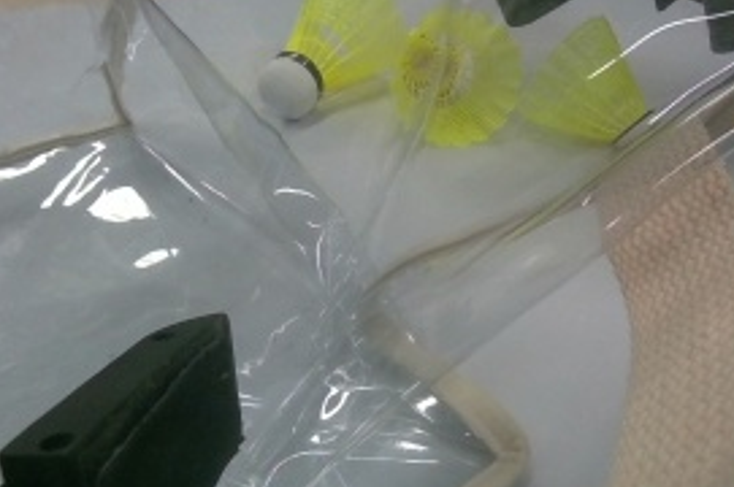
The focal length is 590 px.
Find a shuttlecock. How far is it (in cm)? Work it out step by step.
Pixel: (345, 44)
Edges: (295, 27), (378, 72)
Span in pixels = √((378 − 295)² + (72 − 27)²) = 94 px
Physical span ≈ 4.8 cm
Distance from the camera = focal length × physical span / span in pixels = 590 × 4.8 / 94 = 30.1 cm
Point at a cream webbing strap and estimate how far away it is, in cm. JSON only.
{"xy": [708, 285], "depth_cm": 8.9}
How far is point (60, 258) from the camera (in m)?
0.207
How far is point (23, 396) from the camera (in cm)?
16.6
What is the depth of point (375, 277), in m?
0.222
